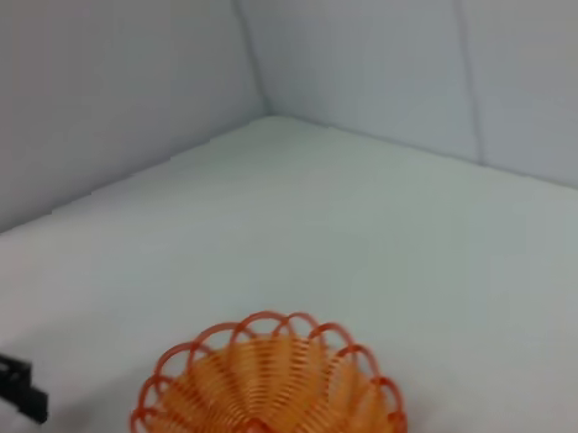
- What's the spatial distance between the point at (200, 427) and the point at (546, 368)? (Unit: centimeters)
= 20.2
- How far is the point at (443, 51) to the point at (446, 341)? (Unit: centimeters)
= 29.7
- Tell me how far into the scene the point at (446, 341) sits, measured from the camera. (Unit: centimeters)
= 46.5
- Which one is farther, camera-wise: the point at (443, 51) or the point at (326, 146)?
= point at (326, 146)
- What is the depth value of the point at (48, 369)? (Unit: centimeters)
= 57.7
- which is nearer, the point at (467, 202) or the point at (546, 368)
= point at (546, 368)
